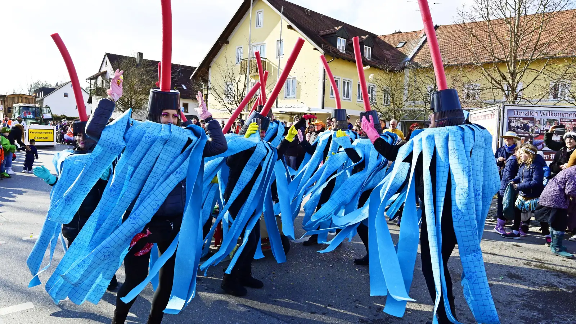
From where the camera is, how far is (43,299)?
330 cm

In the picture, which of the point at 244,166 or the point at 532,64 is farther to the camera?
the point at 532,64

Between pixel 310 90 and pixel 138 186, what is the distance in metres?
21.1

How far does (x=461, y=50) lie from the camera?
878 inches

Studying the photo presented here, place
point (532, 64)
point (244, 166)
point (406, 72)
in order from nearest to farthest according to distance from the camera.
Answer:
point (244, 166), point (532, 64), point (406, 72)

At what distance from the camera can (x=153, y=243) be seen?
2691 millimetres

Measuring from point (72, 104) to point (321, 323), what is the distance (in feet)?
202

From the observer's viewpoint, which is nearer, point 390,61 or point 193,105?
point 390,61

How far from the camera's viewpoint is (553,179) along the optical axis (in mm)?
5262

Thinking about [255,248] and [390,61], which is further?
[390,61]

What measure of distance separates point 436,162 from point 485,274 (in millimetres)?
763

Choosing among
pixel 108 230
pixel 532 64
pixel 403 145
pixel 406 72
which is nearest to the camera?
pixel 108 230

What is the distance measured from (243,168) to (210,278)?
119 centimetres

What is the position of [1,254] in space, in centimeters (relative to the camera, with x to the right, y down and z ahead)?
(-307, 99, 435)

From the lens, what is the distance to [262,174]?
364 centimetres

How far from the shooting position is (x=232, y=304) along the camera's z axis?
3381 mm

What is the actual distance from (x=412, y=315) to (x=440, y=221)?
103cm

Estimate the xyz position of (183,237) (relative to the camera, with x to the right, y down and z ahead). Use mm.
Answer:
(-652, 468, 2533)

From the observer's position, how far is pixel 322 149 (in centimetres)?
505

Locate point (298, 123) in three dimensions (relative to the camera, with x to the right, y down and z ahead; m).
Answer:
(0.13, -0.48, 5.05)

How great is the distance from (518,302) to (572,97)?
1386 centimetres

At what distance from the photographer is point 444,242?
2791 millimetres

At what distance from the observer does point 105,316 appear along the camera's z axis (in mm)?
3080
